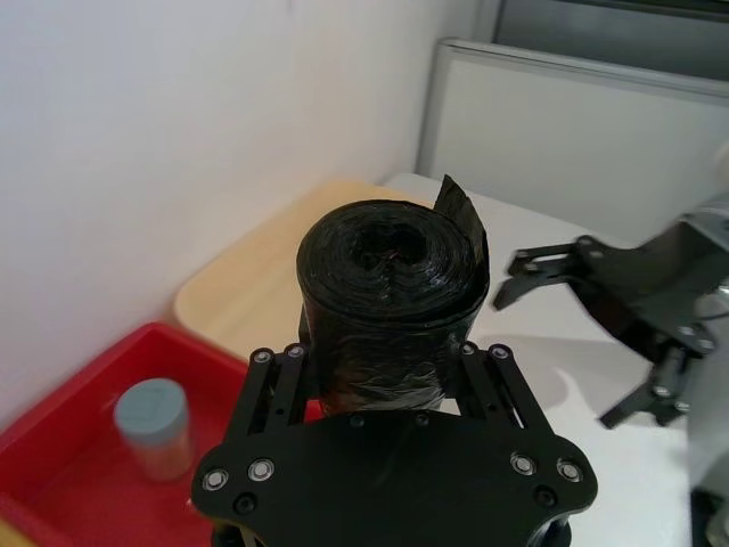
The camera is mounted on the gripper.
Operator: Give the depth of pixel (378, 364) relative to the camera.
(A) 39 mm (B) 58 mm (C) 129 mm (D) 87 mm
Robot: C
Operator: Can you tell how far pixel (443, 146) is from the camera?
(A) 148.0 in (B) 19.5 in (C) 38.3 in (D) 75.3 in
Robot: C
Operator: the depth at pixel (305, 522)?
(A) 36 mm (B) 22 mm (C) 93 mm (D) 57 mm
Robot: C
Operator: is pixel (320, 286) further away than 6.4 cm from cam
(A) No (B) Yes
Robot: B
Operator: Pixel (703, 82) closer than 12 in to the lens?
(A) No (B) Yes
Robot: A
